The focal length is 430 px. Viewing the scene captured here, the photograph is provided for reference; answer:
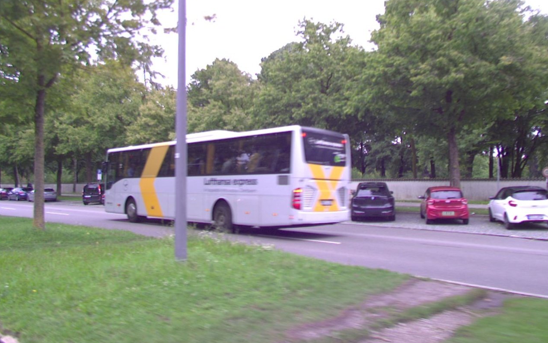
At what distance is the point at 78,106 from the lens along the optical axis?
40.9 ft

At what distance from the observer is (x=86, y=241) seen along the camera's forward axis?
34.1 feet

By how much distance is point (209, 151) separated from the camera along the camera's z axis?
56.6ft

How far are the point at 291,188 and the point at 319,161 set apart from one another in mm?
1067

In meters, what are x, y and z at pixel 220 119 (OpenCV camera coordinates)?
(-3.52, -3.36, 29.13)

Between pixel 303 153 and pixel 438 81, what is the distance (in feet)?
28.6

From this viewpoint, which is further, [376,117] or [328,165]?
[376,117]

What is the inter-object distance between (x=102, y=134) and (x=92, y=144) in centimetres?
209

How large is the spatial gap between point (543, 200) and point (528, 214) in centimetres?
73

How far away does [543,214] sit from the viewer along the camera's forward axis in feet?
47.2

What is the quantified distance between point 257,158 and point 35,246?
603 centimetres

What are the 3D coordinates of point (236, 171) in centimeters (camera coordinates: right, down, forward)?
(-112, -1, 1329)

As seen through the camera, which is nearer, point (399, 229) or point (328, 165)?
point (328, 165)

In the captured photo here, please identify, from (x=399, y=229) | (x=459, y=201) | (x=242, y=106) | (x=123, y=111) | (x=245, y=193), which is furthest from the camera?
(x=123, y=111)

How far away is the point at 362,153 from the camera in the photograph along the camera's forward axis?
11780 millimetres

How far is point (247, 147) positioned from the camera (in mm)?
16111

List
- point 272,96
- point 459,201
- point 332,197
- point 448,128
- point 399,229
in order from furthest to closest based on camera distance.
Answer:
point 272,96 → point 448,128 → point 459,201 → point 399,229 → point 332,197

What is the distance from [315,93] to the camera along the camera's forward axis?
76.0ft

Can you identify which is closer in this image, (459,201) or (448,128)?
(459,201)

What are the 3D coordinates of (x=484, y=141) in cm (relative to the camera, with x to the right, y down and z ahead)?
(1588, -220, 3158)

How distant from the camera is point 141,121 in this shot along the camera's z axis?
34478 mm

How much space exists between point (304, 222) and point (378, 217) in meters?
2.35

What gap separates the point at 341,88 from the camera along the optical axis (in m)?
23.3
